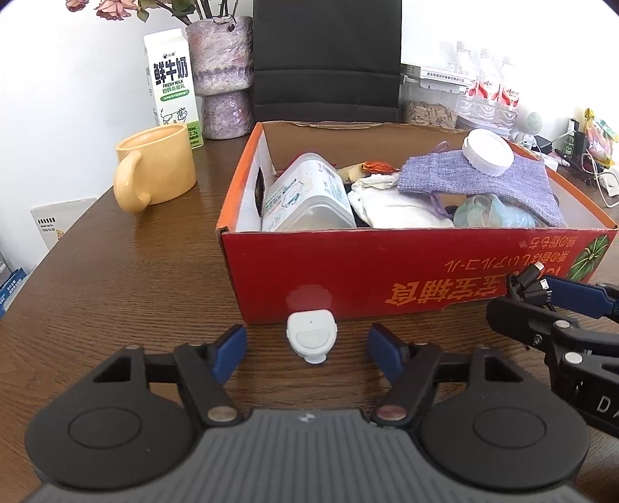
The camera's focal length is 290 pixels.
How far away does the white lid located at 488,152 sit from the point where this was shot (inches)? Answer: 6.9 inches, roughly.
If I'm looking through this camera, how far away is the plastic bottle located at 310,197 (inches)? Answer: Estimated at 6.6 inches.
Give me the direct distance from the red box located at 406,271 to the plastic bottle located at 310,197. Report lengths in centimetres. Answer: Best guess: 7.0 centimetres.
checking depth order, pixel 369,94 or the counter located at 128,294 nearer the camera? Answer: The nearer one is the counter located at 128,294.
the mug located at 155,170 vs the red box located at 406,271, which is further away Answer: The mug is further away.
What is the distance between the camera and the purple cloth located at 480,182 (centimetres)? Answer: Around 17.1 centimetres.
